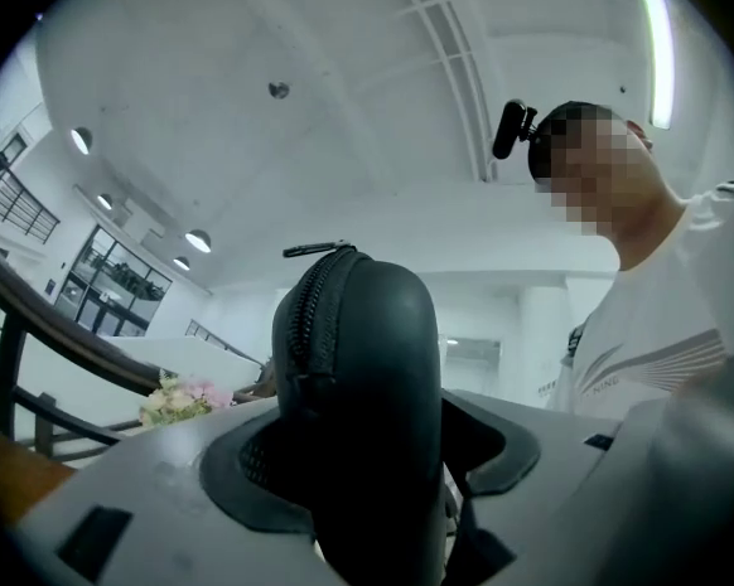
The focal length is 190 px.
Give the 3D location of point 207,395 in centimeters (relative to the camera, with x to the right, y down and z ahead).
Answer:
(-32.2, 20.3, 29.0)

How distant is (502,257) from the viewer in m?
1.246

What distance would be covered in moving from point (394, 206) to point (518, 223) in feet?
4.622

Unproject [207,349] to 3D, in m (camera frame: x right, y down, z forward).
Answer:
(-1.492, 0.520, 1.441)

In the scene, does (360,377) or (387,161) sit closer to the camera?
(360,377)

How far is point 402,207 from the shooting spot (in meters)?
2.144

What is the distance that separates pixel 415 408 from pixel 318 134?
9.051 ft

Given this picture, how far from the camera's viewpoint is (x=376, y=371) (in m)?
0.068

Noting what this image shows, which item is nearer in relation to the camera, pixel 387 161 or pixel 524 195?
pixel 524 195

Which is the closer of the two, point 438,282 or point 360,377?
point 360,377

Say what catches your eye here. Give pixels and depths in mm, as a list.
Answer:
- case (367, 406): 66 mm

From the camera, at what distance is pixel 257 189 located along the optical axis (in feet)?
9.260

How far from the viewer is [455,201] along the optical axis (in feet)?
5.901

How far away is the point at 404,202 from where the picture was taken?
218.0cm

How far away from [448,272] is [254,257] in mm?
3694

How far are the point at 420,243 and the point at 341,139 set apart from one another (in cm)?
159.6

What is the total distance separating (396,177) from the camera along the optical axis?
2.194 metres

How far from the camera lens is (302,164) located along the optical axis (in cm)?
231.5
